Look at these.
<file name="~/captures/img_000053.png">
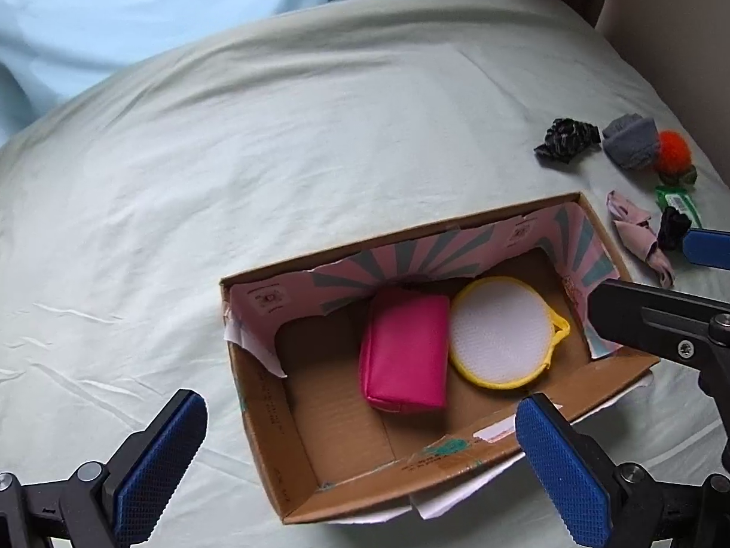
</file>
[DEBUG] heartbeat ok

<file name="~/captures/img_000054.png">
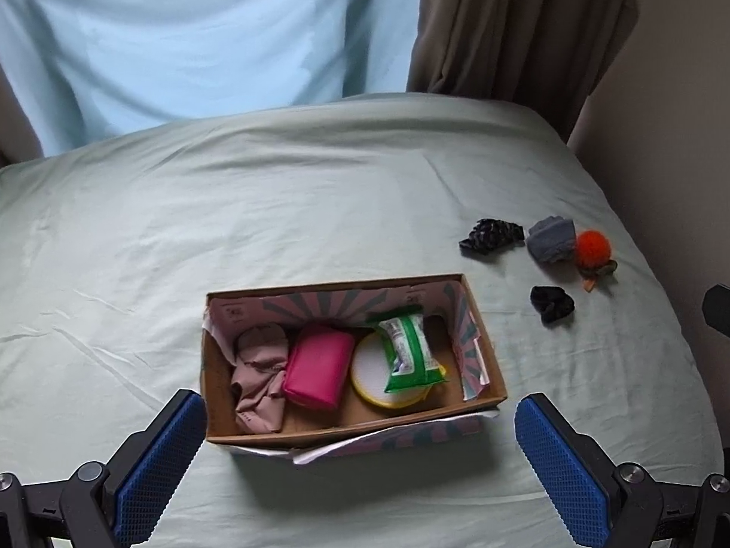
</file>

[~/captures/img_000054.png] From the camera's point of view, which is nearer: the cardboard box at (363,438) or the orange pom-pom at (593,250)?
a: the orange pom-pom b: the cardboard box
b

